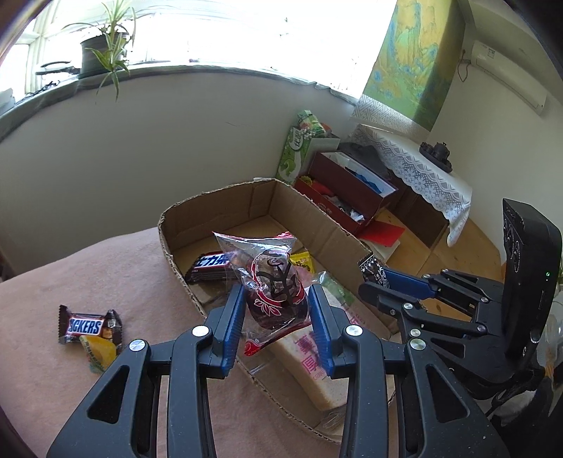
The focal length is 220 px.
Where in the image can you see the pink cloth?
(70, 274)

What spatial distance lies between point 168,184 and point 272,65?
1.224 meters

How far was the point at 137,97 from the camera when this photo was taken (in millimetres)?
376

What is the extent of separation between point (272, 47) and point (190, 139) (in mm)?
1145

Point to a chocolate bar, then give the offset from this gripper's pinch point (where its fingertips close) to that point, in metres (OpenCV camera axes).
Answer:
(209,266), offset (-0.063, -0.004, 0.064)

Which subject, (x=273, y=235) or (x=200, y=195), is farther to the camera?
(x=273, y=235)

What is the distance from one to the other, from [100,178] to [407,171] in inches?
46.72

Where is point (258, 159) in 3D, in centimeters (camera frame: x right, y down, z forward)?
(-7.3, -28.4, 78.7)

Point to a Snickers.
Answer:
[82, 327]

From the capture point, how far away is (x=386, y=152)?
3.002 ft

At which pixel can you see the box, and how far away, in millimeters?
(316, 225), 261 millimeters

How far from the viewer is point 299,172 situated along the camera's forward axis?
80.6 centimetres

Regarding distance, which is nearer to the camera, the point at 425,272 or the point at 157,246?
the point at 157,246

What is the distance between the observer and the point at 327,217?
0.813 feet

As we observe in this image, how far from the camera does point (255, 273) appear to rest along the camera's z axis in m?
0.107

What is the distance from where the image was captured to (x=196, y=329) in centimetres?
7.8

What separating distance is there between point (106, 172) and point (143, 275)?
1.522 feet

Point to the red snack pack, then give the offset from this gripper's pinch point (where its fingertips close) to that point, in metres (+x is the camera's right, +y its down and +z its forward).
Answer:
(276, 292), offset (0.000, -0.005, -0.024)

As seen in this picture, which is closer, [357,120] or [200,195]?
[200,195]

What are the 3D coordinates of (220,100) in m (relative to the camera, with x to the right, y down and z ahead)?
(-0.169, -0.391, 0.532)

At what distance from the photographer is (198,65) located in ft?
1.365

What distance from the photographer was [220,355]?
2.73 inches
